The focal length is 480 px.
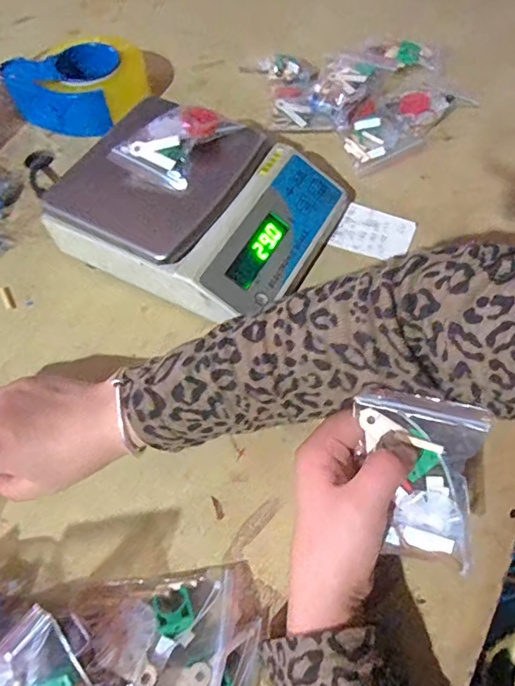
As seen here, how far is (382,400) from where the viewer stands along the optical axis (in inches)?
12.15

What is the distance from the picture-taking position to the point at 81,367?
1.391 feet

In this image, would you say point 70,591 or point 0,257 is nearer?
point 70,591

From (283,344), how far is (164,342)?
0.579 ft

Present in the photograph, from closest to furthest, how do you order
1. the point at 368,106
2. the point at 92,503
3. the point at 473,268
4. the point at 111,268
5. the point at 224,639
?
1. the point at 473,268
2. the point at 224,639
3. the point at 92,503
4. the point at 111,268
5. the point at 368,106

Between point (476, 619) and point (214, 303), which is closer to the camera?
point (476, 619)

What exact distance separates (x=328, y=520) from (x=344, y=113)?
18.36 inches

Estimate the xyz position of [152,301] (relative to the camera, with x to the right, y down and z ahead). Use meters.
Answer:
(-0.102, -0.040, 0.469)

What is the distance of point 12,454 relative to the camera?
32.8 centimetres

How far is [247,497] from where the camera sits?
37.6 centimetres

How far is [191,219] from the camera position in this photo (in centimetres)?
43.8

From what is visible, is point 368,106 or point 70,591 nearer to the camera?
point 70,591

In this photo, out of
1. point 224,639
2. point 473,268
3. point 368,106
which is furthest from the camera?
point 368,106

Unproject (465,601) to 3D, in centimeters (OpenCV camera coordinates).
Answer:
(14.1, 17.5, 32.9)

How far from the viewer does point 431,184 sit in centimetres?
53.3

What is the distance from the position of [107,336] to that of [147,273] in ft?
0.246

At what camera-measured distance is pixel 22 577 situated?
0.351 metres

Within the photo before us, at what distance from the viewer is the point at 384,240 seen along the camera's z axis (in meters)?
0.495

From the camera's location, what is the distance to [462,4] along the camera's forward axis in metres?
0.803

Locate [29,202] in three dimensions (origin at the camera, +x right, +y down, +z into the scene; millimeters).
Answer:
(-262, -162, 557)

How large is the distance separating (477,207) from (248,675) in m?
0.479

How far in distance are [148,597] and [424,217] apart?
434 millimetres

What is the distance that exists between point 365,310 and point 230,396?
0.104m
